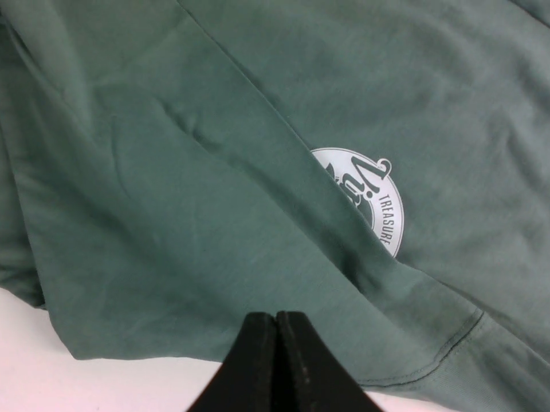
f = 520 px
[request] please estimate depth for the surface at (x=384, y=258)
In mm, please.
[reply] 281
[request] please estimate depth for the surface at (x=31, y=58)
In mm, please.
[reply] 287
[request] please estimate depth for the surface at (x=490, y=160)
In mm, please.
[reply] 297
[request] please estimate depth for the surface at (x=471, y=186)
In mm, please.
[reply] 296
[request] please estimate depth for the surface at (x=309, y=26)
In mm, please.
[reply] 304
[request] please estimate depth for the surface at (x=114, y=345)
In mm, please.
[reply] 269
